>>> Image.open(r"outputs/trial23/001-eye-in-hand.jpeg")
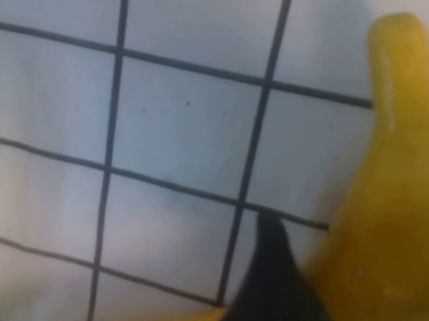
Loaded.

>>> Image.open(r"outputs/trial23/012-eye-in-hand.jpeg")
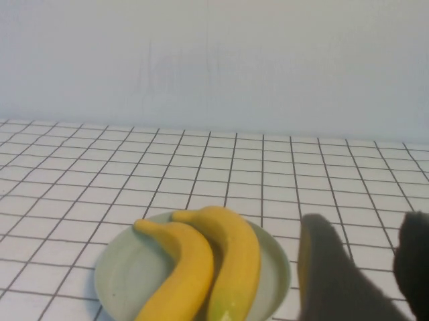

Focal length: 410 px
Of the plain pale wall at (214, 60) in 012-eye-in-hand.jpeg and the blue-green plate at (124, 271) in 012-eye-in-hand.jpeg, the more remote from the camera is the plain pale wall.
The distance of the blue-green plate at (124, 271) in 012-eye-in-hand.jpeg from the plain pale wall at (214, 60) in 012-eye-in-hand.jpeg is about 43.6 cm.
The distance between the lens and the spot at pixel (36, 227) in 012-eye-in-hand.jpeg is 50.9 cm.
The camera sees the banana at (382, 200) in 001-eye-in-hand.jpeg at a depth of 13.9 cm.
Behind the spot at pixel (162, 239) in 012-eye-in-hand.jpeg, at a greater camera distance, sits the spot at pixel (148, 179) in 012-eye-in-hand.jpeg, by 16.7 cm.
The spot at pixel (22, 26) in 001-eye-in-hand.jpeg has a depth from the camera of 17.0 cm.
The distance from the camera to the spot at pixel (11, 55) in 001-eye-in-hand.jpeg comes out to 17.5 cm.
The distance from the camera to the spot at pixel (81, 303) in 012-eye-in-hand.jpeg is 39.4 cm.
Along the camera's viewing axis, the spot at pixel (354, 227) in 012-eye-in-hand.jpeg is 51.7 cm out.
